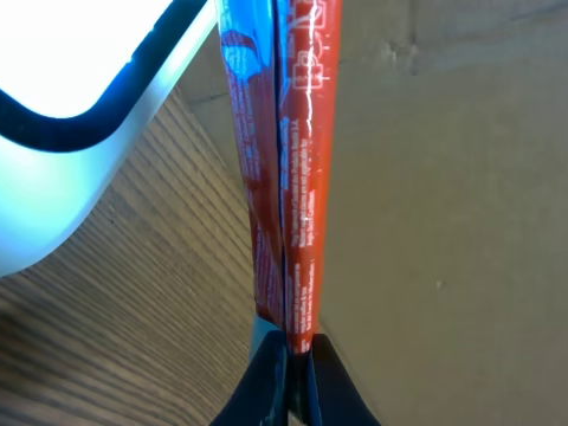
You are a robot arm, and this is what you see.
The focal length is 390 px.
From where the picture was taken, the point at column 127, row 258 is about 160 millimetres away.
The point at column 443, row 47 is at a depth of 173 millimetres.
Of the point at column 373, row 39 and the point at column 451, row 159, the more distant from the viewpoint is the point at column 451, row 159.
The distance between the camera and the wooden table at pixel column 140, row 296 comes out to 163 millimetres.
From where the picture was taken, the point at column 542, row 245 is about 236 millimetres away.
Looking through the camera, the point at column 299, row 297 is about 79 millimetres away.
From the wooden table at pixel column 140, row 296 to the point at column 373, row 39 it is 156 millimetres.
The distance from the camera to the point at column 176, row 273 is 184 millimetres.
